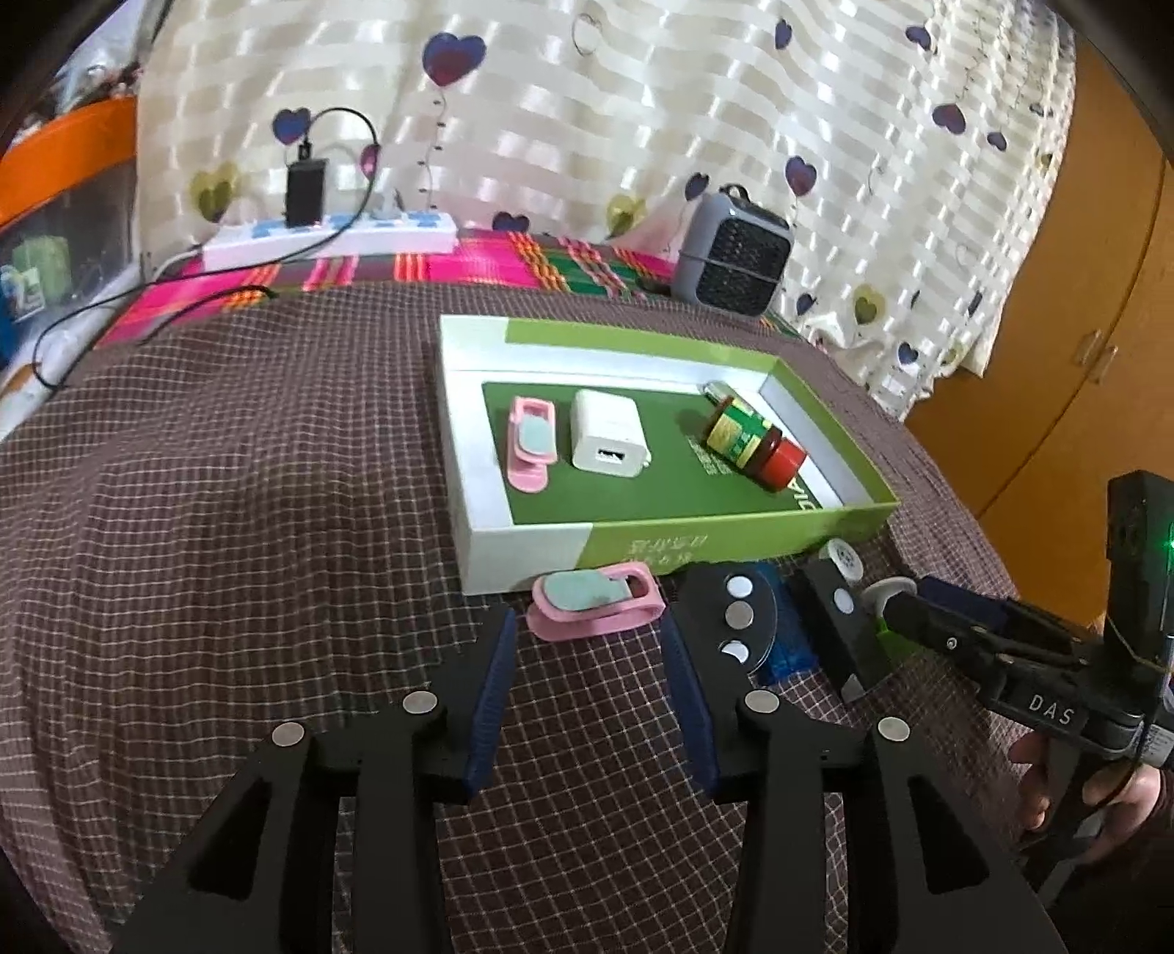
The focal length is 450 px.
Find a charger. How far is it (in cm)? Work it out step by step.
Pixel: (610, 439)
Edge pixels: (572, 432), (643, 432)
Span in pixels = 643 - 572 = 71 px
Actual span ≈ 3.4 cm
Distance = focal length · actual span / span in pixels = 450 · 3.4 / 71 = 21.5 cm
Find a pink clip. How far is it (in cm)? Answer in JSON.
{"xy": [596, 604], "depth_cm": 14.3}
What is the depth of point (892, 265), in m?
0.57
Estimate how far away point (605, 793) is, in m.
0.12
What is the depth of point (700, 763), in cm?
7.2
